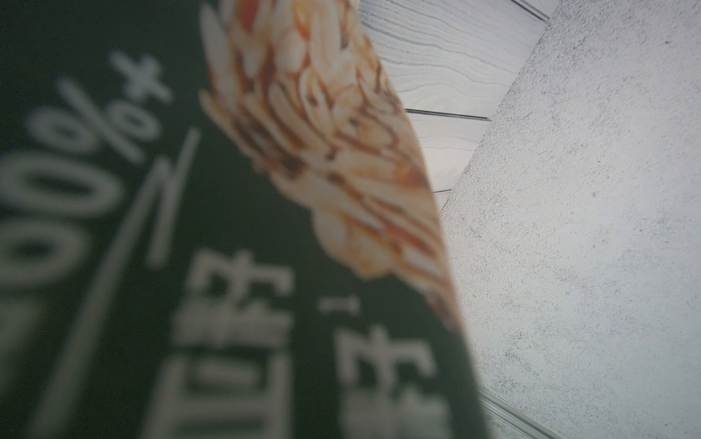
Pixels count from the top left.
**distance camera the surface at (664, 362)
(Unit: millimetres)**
464mm

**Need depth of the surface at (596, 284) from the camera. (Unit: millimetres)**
469mm

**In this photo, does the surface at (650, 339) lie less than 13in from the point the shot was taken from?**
No

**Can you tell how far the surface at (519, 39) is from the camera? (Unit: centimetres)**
40.0cm

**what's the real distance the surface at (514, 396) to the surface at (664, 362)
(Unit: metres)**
0.265m

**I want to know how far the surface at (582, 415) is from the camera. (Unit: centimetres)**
56.2cm

